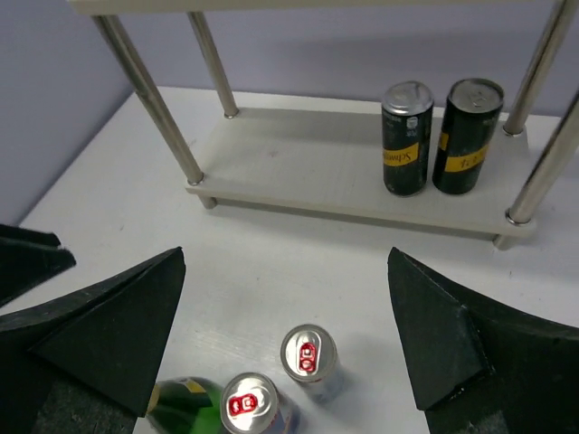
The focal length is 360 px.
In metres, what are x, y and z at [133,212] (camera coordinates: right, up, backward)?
(-0.295, 0.006, -0.639)

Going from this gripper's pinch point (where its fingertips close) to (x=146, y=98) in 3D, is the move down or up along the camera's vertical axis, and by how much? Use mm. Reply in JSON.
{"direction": "up", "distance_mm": 161}

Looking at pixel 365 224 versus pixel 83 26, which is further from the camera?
pixel 83 26

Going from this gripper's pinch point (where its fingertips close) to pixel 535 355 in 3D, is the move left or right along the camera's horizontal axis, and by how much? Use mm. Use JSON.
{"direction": "right", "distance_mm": 43}

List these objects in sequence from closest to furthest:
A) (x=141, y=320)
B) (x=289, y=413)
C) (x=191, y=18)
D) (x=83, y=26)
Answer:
(x=141, y=320)
(x=289, y=413)
(x=191, y=18)
(x=83, y=26)

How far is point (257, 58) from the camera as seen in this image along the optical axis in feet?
2.336

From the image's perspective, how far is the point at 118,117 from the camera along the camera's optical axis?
0.823 m

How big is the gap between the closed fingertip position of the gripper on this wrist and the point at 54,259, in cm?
19.0

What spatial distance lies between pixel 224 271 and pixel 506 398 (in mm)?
499

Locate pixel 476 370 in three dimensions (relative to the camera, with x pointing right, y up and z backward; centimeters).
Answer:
(3.8, -3.3, -7.4)

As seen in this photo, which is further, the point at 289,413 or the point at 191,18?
the point at 191,18

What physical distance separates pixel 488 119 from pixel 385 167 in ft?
0.436

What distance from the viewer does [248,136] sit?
0.608m

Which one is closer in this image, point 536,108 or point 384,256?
point 384,256

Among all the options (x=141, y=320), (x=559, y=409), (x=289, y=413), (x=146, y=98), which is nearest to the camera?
(x=559, y=409)

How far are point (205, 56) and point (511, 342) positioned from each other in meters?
0.586

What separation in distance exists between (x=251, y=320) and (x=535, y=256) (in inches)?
15.51

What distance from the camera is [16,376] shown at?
0.063m

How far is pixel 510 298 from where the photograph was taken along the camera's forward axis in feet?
1.469

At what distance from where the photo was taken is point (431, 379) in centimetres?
9.9

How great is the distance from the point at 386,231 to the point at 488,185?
0.494 ft

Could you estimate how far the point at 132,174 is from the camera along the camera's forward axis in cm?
69.9

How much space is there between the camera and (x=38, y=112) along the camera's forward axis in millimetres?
685

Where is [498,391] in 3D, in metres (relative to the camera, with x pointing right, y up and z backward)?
(0.038, -0.033, -0.066)

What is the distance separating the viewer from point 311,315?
0.478 meters

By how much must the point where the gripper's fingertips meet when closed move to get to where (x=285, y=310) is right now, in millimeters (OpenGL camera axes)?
(-10, -112, -337)

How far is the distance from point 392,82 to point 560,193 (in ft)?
1.090
